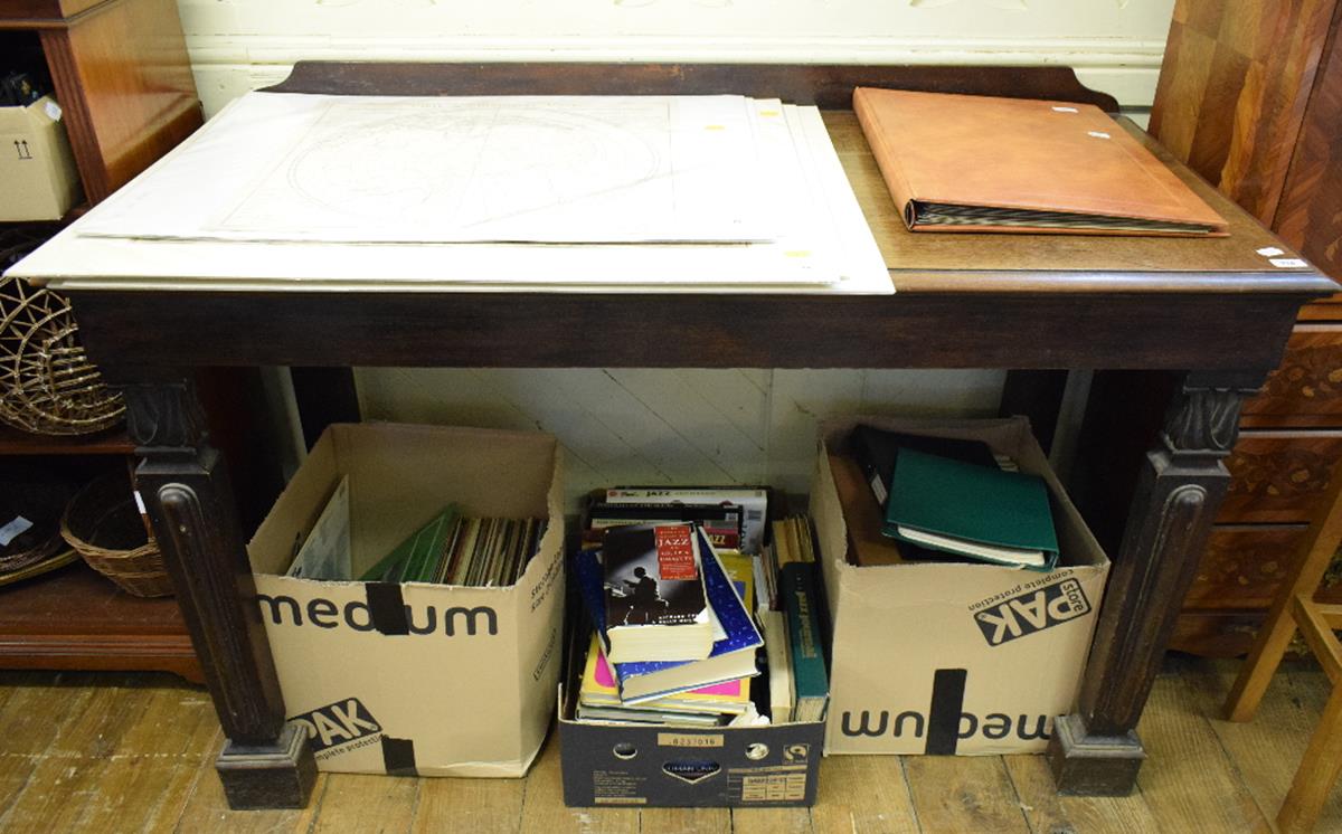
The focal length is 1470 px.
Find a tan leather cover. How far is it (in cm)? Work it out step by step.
Location: (1021, 166)
Opposite edges: (863, 130), (1222, 219)
Size in pixels = sqrt((1222 - 863)**2 + (219 - 130)**2) = 370 px
Real size ~ 46.4 cm
Depth = focal length * real size / size in pixels = 1470 * 46.4 / 370 = 184.3 cm
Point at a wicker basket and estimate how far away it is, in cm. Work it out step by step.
Location: (115, 538)
Opposite edges: (81, 490), (156, 596)
Size in pixels = sqrt((156 - 81)**2 + (596 - 490)**2) = 130 px
Real size ~ 19.6 cm
Depth = focal length * real size / size in pixels = 1470 * 19.6 / 130 = 221.6 cm
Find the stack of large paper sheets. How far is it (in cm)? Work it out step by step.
Location: (481, 200)
Opposite edges: (18, 267), (850, 193)
Size in pixels = sqrt((850 - 18)**2 + (267 - 193)**2) = 835 px
Real size ~ 99.7 cm
Depth = focal length * real size / size in pixels = 1470 * 99.7 / 835 = 175.5 cm
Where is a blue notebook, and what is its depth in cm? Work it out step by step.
Location: (680, 672)
Opposite edges: (588, 612), (754, 652)
Size in pixels = sqrt((754 - 588)**2 + (652 - 612)**2) = 171 px
Real size ~ 23.3 cm
Depth = focal length * real size / size in pixels = 1470 * 23.3 / 171 = 200.3 cm
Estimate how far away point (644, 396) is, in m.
2.369
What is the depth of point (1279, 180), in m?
1.849
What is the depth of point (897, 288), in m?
1.642
